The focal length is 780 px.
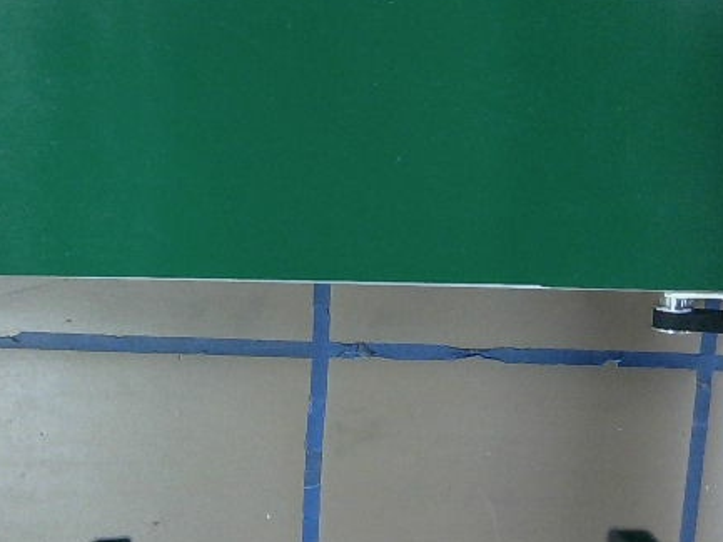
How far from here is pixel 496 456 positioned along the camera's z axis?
19.14 inches

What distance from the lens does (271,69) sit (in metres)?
0.37

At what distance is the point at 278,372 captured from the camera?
46.3 centimetres

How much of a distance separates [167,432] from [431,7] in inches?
11.10

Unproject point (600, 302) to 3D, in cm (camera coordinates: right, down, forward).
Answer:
(14.4, 1.9, 48.2)

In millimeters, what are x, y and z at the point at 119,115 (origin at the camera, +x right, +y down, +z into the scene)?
(-117, -75, 368)

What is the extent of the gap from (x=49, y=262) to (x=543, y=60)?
262mm

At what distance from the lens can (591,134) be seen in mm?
397

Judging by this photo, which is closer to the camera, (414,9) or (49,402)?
(414,9)

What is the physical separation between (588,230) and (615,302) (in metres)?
0.10

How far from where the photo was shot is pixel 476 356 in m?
0.48

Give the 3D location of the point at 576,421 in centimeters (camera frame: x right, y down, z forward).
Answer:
(13.2, 9.3, 49.0)

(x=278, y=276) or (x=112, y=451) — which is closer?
(x=278, y=276)

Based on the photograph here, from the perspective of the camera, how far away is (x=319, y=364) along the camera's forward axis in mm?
465

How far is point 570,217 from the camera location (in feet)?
1.31

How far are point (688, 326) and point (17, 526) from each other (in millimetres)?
406

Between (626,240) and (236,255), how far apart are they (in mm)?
197

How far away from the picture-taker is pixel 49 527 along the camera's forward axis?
18.01 inches

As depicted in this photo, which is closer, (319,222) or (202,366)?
(319,222)

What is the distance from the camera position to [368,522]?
0.48m

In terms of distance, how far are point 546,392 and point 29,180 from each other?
0.32 meters
